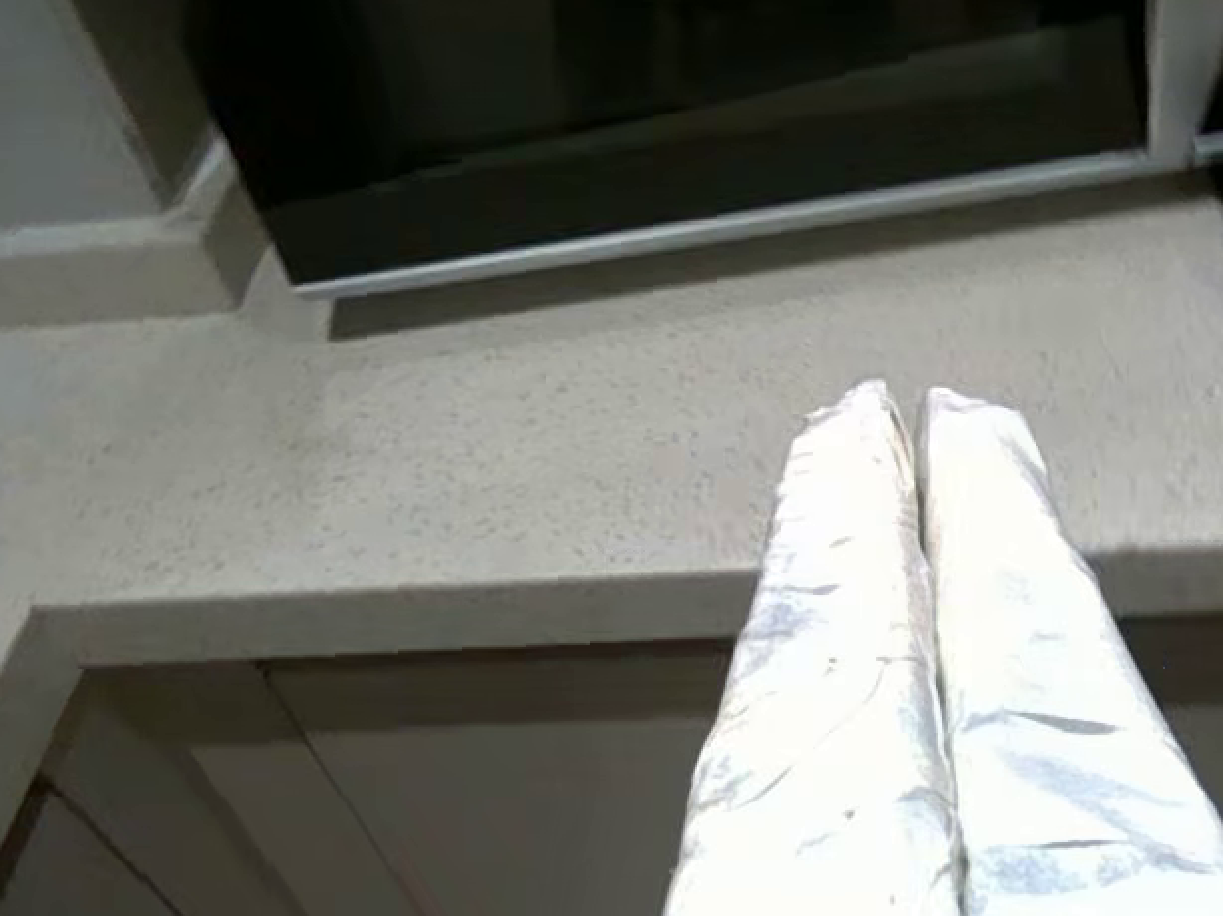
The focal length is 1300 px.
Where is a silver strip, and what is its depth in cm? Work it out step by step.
Position in the image: (1076, 172)
Opposite edges: (298, 294), (1154, 160)
Apparent size = √((1154 - 298)² + (294 - 160)²) = 866 px
True size ≈ 35.3 cm
Depth = focal length × true size / apparent size = 1300 × 35.3 / 866 = 53.0 cm
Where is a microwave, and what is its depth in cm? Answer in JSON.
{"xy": [616, 12], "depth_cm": 47.4}
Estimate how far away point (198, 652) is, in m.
0.489
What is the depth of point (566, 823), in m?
0.597
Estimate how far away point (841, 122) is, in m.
0.518
